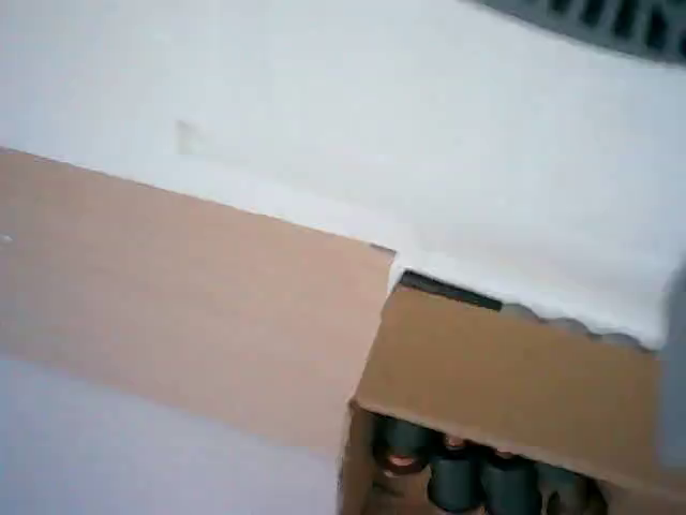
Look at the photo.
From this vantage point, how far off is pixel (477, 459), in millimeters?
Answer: I'd estimate 197 mm.
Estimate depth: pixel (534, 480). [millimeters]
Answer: Estimated at 192 mm.
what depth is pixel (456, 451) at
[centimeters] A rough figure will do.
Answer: 20 cm.
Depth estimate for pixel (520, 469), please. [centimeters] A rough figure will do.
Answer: The camera is 19 cm from pixel (520, 469).
